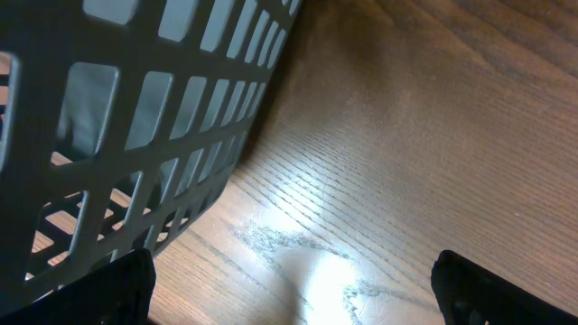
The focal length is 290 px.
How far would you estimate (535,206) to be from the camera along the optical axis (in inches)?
8.38

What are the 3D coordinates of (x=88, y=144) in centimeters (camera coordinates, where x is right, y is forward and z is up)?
(-19.9, 28.5, 1.7)

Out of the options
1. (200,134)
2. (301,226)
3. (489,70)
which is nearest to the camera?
(200,134)

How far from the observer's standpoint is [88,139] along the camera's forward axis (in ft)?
0.93

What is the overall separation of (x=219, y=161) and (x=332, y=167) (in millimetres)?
102

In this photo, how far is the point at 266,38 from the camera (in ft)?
0.53

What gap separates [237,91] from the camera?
0.16 metres

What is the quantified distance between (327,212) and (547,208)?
162 mm

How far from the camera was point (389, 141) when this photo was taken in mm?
232

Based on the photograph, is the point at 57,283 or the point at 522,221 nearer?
the point at 57,283

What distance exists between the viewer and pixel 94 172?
3.33 inches

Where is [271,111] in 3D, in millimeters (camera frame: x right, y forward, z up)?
(-18, 254, 44)

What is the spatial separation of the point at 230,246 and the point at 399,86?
0.699ft

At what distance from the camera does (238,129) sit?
0.635 feet

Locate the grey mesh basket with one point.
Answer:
(135, 126)

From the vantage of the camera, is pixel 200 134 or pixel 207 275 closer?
pixel 200 134

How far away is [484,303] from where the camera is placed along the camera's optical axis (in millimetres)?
71
